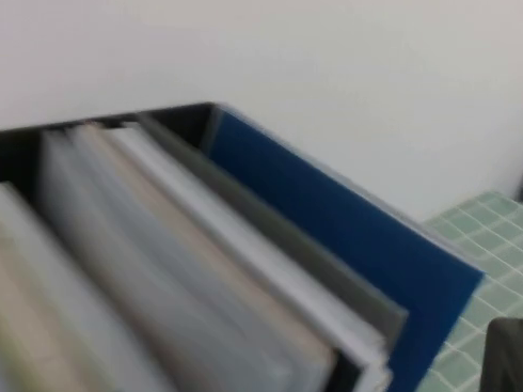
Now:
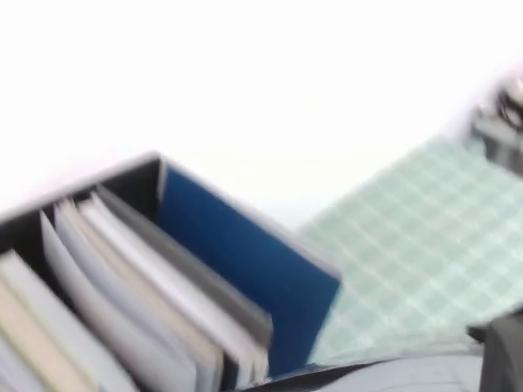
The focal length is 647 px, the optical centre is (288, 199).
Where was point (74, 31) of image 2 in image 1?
out of view
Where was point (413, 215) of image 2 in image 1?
hidden
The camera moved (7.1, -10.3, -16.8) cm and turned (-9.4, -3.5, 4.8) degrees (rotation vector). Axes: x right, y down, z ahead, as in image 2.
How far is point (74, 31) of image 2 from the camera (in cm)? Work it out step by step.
Match in image 1: out of view, so can't triangulate
Depth ≈ 51.9 cm
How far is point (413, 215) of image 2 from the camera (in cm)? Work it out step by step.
Match in image 1: hidden, so can't triangulate
Depth ≈ 102.6 cm
